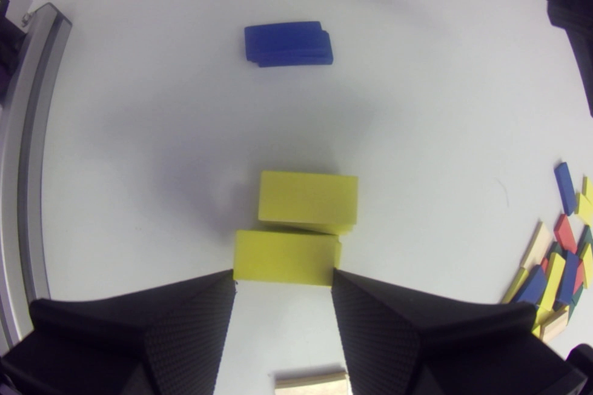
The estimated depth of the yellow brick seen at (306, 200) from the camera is 0.116 metres.
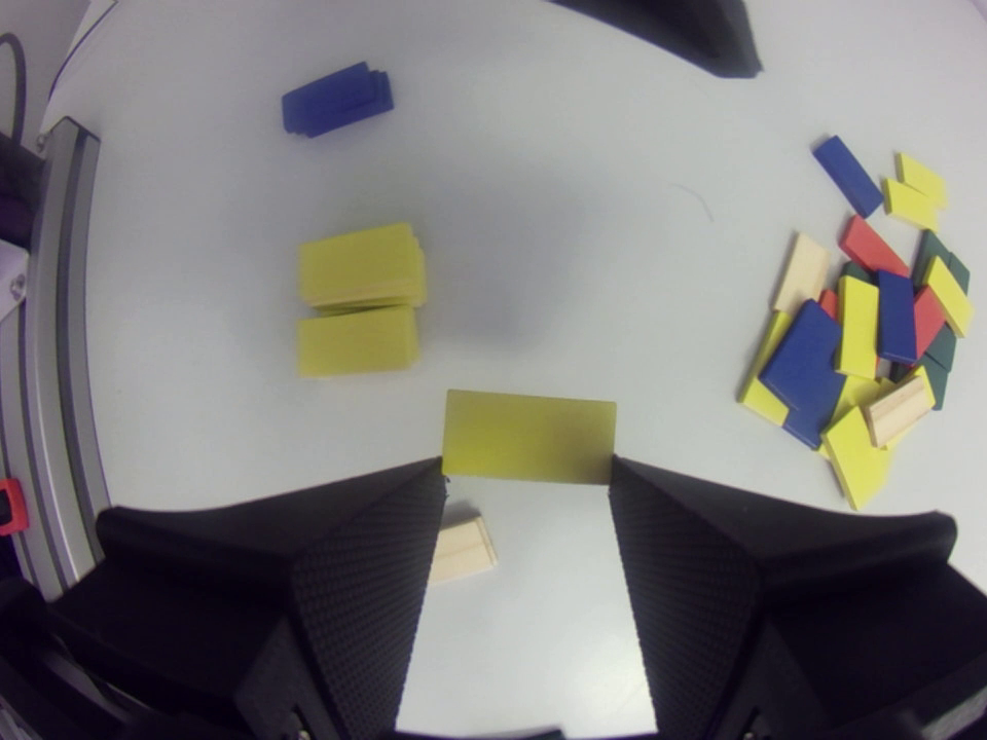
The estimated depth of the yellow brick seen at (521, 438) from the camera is 0.139 metres.
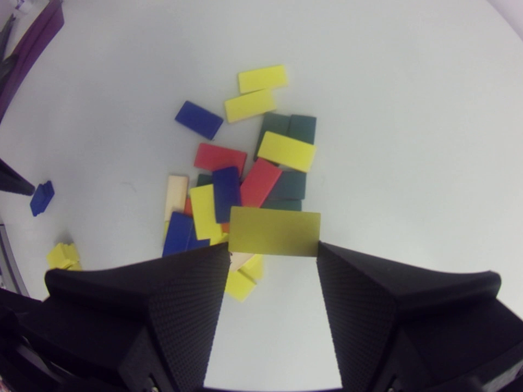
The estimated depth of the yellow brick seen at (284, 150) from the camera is 0.190 metres.
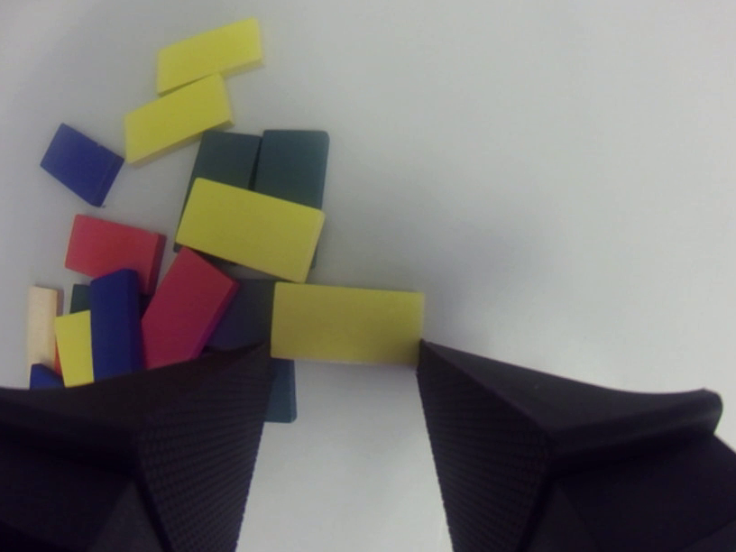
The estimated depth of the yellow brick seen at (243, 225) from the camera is 0.116 metres.
